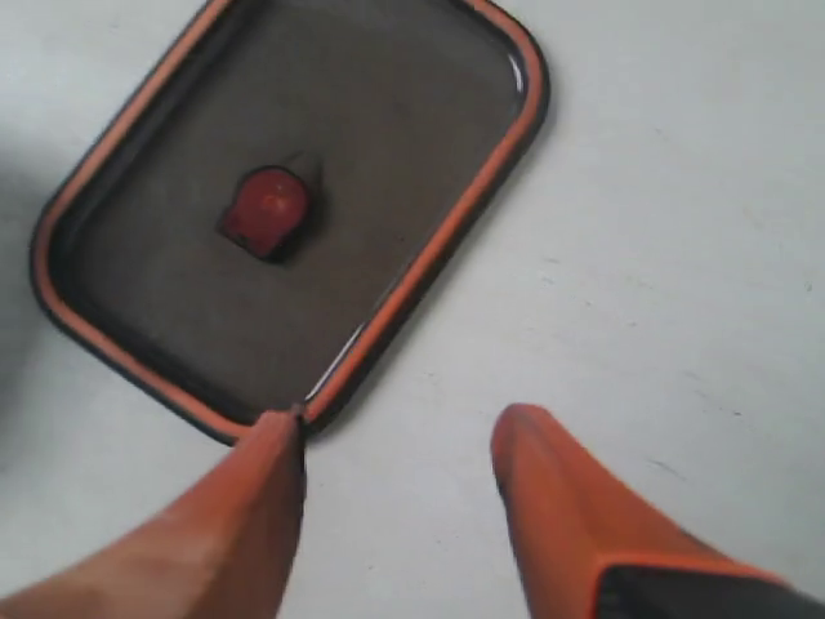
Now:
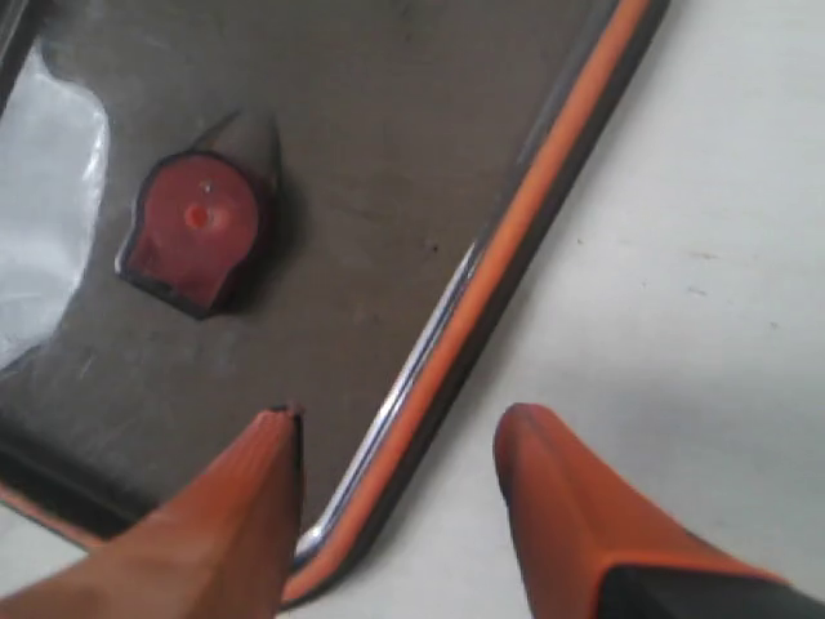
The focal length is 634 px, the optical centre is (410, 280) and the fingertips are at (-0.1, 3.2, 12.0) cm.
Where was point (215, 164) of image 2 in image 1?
[287, 175]
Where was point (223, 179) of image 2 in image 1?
[290, 185]
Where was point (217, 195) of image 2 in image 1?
[284, 193]
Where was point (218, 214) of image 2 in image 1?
[282, 203]
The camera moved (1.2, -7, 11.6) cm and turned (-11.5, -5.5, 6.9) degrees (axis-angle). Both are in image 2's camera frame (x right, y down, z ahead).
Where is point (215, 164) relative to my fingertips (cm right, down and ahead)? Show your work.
Match in image 1: (287, 175)
Lens distortion: small
Without the rotation = (287, 175) rotated by (11.5, 5.5, -6.9) degrees = (324, 54)
Disparity in y = 54 - 164 = -110 px
Pixels from centre = 54 - 280 = -226 px
Depth = (focal length * move down - pixels from centre * move ahead) / disparity = (634 * (-7) - (-226) * 11.6) / (-110) = (-4438 - (-2621.6)) / (-110) = -1816.4 / (-110) = 16.5 cm
Right of the camera = (x - centre x) * depth / focal length = (215 - 410) * 16.5 / 634 = -5.1 cm
Down from the camera = (y - centre y) * depth / focal length = (164 - 280) * 16.5 / 634 = -3.0 cm
From the fingertips = (right, down, depth) - fingertips = (-5.1, -3.0, 16.5) - (-0.1, 3.2, 12.0) = (-5.0, -6.2, 4.5) cm
Between the fingers? no
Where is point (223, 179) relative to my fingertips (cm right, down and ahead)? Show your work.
Match in image 1: (290, 185)
Lens distortion: small
Without the rotation = (290, 185) rotated by (11.5, 5.5, -6.9) degrees = (329, 64)
Disparity in y = 64 - 179 = -115 px
Pixels from centre = 64 - 280 = -216 px
Depth = (focal length * move down - pixels from centre * move ahead) / disparity = (634 * (-7) - (-216) * 11.6) / (-115) = (-4438 - (-2505.6)) / (-115) = -1932.4 / (-115) = 16.8 cm
Right of the camera = (x - centre x) * depth / focal length = (223 - 410) * 16.8 / 634 = -5.0 cm
Down from the camera = (y - centre y) * depth / focal length = (179 - 280) * 16.8 / 634 = -2.7 cm
From the fingertips = (right, down, depth) - fingertips = (-5.0, -2.7, 16.8) - (-0.1, 3.2, 12.0) = (-4.9, -5.9, 4.8) cm
Between the fingers? no
